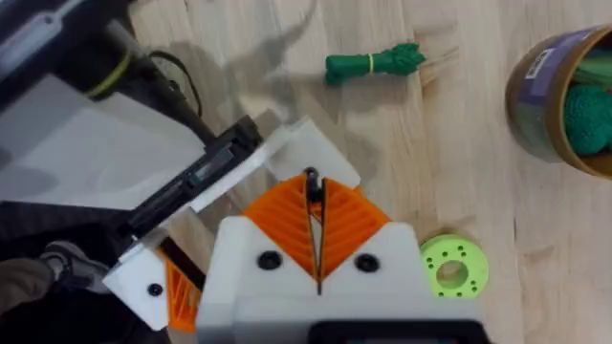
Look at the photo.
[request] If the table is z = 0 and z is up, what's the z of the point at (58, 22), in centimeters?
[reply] 30.4 centimetres
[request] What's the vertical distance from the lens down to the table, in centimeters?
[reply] 38.9 centimetres
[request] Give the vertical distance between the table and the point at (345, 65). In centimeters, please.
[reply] 2.2 centimetres
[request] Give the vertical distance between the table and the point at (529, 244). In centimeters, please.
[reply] 0.0 centimetres
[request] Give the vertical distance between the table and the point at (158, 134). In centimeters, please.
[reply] 22.3 centimetres
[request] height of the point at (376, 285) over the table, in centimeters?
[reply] 30.4 centimetres
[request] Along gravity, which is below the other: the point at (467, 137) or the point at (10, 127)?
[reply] The point at (467, 137)
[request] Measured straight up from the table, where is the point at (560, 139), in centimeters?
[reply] 9.5 centimetres
